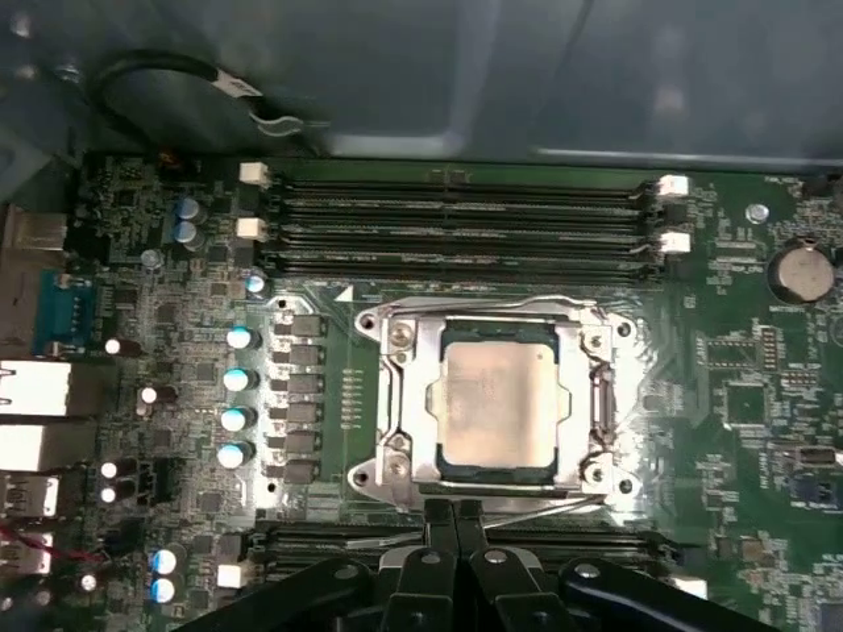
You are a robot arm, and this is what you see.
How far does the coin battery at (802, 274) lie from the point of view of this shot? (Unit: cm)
18.9
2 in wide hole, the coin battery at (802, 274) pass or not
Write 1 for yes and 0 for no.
1
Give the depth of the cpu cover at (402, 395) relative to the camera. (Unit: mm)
184
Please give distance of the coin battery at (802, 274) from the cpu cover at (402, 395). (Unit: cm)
15.2
